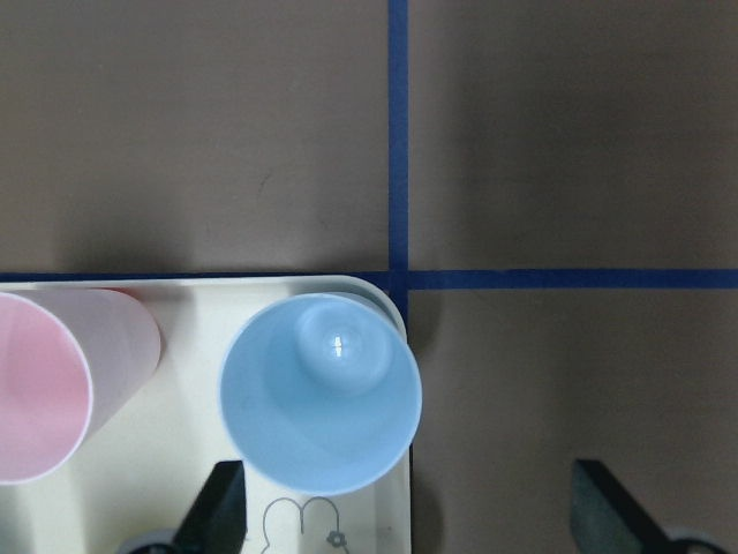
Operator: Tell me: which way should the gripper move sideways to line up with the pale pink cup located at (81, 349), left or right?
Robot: Left
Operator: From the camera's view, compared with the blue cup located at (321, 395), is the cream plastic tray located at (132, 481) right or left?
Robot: Left
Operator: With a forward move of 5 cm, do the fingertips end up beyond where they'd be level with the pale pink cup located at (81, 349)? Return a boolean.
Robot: True
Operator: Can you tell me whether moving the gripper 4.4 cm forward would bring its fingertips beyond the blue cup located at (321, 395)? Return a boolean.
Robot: False
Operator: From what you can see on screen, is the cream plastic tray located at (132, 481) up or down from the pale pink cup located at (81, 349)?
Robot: Down
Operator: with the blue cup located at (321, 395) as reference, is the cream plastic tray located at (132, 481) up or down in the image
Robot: Down
